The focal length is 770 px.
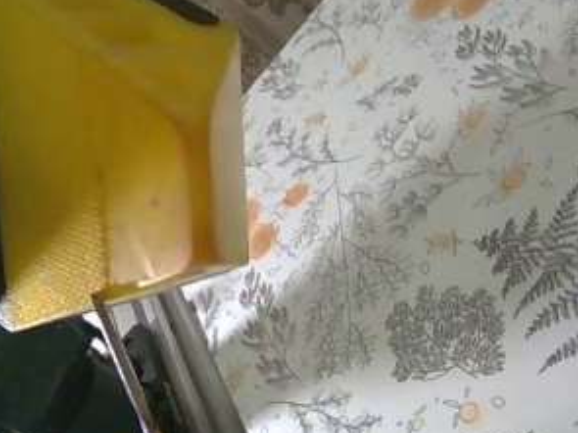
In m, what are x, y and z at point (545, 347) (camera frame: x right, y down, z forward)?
(0.104, 0.054, 0.329)

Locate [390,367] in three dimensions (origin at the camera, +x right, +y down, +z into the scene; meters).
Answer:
(0.049, 0.074, 0.381)

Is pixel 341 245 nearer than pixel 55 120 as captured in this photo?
No

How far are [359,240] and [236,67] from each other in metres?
0.364

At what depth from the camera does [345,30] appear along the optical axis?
0.605 m

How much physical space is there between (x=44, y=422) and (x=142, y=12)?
353 millimetres

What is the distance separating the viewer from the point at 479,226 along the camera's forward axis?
15.45 inches

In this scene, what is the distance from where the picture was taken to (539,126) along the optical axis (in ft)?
1.317

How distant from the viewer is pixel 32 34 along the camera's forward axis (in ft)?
0.309

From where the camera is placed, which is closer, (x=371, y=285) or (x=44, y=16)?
(x=44, y=16)

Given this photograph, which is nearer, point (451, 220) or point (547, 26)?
point (451, 220)

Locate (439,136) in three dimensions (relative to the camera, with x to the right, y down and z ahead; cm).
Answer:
(8.4, -4.5, 45.1)

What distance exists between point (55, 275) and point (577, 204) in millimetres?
301

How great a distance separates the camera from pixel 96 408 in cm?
44.2

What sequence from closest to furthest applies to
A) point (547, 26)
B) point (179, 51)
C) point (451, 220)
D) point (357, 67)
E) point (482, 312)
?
point (179, 51)
point (482, 312)
point (451, 220)
point (547, 26)
point (357, 67)

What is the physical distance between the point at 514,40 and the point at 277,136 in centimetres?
19.6

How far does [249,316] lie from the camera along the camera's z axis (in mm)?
486

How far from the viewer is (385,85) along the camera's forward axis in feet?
1.718

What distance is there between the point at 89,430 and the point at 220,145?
399mm

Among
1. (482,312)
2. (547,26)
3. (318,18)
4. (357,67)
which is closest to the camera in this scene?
(482,312)

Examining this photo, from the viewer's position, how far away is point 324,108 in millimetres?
560

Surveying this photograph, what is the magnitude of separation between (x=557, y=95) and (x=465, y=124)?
0.053 meters

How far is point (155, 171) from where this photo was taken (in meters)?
0.076
